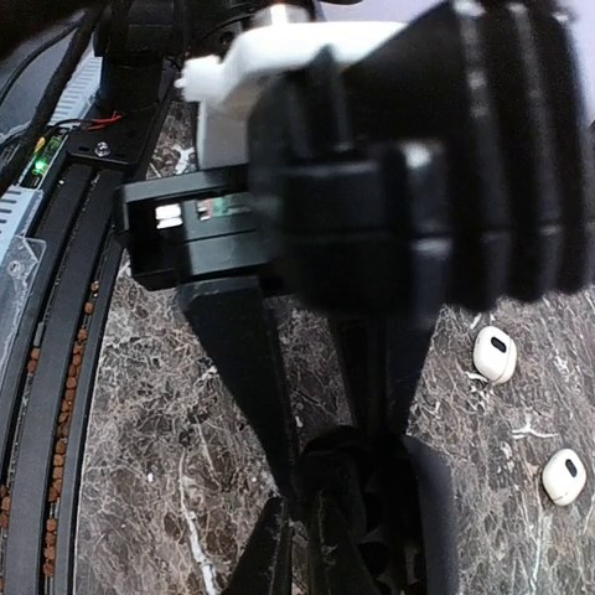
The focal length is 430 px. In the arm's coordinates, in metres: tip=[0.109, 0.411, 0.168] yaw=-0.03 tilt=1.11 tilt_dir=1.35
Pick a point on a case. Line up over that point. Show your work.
Case: at (378, 497)
Where the gripper would land: (200, 539)
Offset right in the picture ≈ 0.028 m
Offset up in the picture ≈ 0.007 m
Picture right, in the arm's axes = (cos(yaw), sin(yaw)) = (cos(-0.03), sin(-0.03)) = (1.000, -0.030)
Picture up, in the arm's axes = (-sin(yaw), cos(yaw)) = (0.030, 1.000)
Move = offset right × picture right + offset up × picture up = 0.028 × (1.000, -0.030) + 0.007 × (0.030, 1.000) = (0.028, 0.006) m
Goal = tip + move = (0.109, 0.411) + (0.028, 0.006) = (0.137, 0.417) m
Distance to move = √(0.028² + 0.006²) = 0.029 m
Lined up to begin with (within 0.02 m)? 0.029 ≥ 0.02, so no
